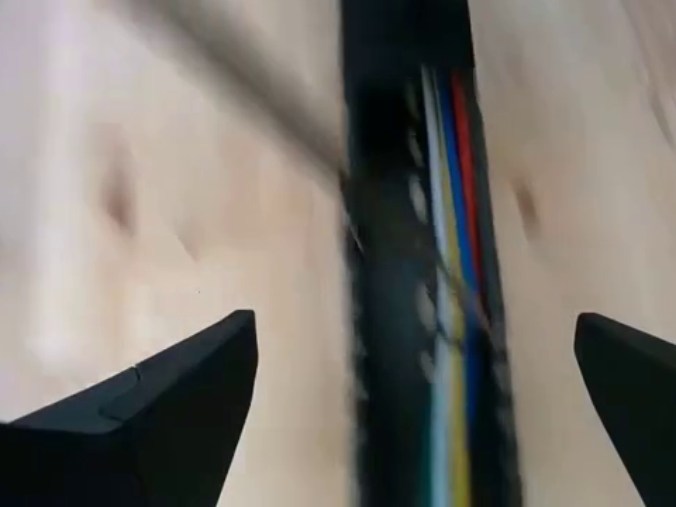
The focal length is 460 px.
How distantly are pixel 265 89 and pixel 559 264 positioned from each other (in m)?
0.164

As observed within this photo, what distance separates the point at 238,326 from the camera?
0.096 m

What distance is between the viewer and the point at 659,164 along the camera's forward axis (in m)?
0.189

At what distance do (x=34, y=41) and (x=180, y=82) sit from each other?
9.3 cm

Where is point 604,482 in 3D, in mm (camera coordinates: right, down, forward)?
(101, 87, 161)

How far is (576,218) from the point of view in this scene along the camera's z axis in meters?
0.189

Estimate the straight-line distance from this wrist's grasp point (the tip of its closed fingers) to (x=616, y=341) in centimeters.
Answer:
4.1

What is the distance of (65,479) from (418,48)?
169 millimetres

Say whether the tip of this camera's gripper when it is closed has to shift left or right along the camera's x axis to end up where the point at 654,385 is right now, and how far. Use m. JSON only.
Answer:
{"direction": "right", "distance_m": 0.035}

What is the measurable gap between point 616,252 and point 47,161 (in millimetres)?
275

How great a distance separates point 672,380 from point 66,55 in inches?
12.01

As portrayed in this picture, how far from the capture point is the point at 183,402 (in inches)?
2.89

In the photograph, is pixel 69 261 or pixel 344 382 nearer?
pixel 344 382

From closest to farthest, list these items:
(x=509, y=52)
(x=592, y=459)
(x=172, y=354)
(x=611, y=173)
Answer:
(x=172, y=354)
(x=592, y=459)
(x=611, y=173)
(x=509, y=52)

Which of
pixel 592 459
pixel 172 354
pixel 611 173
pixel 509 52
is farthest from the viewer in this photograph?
pixel 509 52

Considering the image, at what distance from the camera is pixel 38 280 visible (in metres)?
0.226

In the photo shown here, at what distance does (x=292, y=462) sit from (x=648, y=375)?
0.144 metres

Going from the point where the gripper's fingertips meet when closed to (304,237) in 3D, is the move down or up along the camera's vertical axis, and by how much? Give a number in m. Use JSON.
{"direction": "up", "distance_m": 0.028}

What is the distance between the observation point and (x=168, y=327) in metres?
0.209

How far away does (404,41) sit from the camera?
0.173 m

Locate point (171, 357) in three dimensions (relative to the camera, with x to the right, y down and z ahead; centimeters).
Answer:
(-2.8, 1.8, 8.1)

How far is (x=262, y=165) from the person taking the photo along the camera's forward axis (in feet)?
0.729

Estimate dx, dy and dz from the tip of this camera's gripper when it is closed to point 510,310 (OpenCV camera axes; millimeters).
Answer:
(51, 4, 76)

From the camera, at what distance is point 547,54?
21.3cm

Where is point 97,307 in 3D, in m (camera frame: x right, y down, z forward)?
(-0.108, 0.025, 0.217)

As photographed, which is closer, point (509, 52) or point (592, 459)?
point (592, 459)
